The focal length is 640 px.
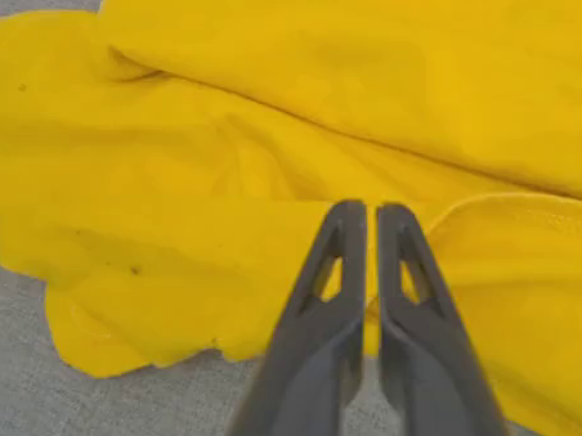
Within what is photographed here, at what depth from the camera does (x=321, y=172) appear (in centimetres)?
19.1

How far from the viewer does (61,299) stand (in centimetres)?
21.5

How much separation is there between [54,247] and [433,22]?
143 millimetres

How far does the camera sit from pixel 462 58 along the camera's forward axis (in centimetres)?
18.5

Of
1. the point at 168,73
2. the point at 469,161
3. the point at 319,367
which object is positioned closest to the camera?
the point at 319,367

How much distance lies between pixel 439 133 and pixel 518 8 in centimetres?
6.1

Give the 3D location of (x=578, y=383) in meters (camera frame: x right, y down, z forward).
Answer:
(0.071, 0.041, 0.154)

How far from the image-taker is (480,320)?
0.537ft

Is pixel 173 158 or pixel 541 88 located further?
pixel 173 158

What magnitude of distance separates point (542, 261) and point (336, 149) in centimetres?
6.9

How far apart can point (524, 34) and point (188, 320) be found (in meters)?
0.14

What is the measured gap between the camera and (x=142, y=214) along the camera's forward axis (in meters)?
0.20

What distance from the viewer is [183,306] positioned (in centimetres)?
18.7

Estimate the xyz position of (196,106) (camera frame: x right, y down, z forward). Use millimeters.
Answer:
(-31, -37, 212)

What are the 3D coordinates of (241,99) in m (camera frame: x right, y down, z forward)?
(-0.016, -0.039, 0.208)

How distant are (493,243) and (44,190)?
0.15m

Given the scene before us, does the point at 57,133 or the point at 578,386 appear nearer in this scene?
the point at 578,386

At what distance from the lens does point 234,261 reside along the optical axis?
180 millimetres

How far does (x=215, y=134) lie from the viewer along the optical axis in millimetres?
207

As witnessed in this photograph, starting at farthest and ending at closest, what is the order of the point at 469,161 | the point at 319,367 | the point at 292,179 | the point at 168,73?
the point at 168,73 → the point at 292,179 → the point at 469,161 → the point at 319,367

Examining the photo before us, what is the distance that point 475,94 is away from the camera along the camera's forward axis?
0.587 ft

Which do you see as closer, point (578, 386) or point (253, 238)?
point (578, 386)

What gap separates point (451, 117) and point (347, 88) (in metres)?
0.04
